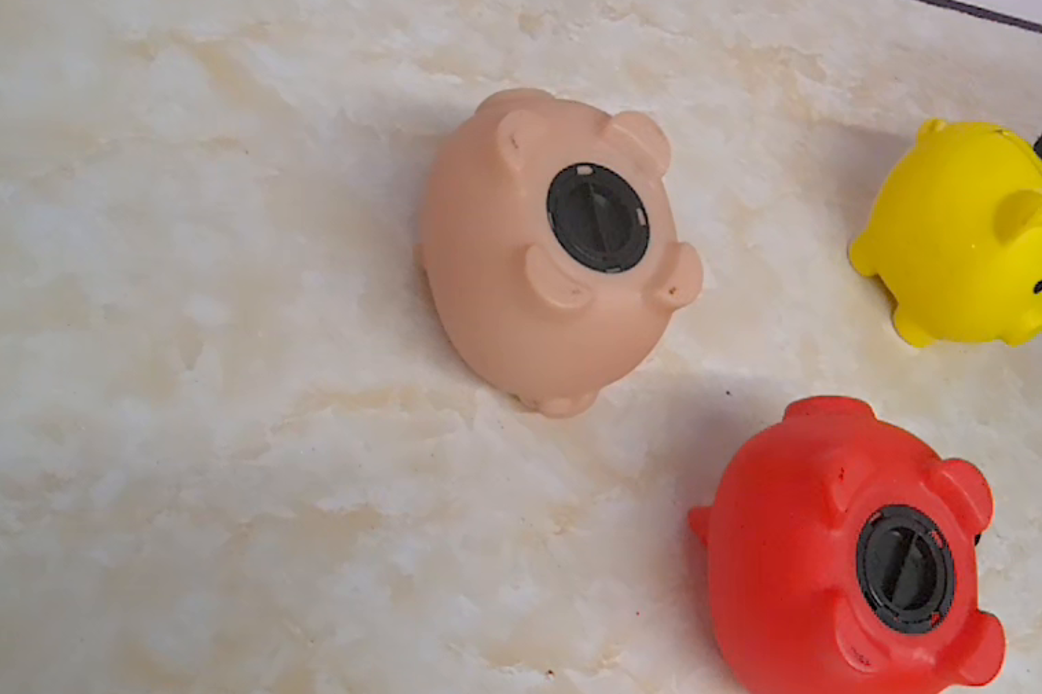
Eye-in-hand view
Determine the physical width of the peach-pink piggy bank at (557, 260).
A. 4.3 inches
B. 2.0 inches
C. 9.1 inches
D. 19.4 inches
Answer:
A
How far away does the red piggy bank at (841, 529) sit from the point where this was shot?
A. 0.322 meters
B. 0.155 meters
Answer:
A
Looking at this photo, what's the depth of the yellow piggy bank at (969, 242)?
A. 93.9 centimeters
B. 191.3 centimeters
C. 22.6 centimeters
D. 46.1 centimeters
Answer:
D
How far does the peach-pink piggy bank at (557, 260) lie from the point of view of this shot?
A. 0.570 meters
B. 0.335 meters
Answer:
B
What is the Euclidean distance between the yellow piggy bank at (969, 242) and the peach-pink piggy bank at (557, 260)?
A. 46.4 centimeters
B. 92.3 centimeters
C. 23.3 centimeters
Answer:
C
